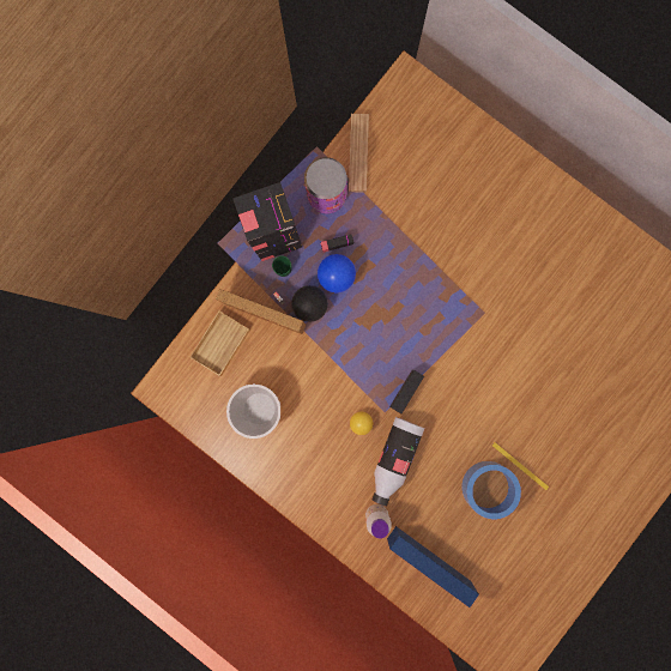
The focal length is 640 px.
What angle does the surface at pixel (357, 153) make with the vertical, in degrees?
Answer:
Around 90°
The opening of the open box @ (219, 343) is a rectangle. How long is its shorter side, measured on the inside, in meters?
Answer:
Around 0.06 m
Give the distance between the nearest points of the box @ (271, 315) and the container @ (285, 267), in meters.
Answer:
Around 0.07 m
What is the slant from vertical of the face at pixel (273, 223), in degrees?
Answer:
Around 89°
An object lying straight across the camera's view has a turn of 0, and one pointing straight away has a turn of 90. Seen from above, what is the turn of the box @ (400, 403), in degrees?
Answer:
Around 58°
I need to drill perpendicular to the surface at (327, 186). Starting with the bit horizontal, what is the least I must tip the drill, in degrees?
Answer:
Around 90°
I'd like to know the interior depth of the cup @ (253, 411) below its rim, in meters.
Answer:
Around 0.08 m
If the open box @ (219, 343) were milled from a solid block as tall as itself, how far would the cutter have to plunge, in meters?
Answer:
Around 0.02 m
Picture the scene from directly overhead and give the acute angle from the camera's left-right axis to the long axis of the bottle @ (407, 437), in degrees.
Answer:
Around 69°
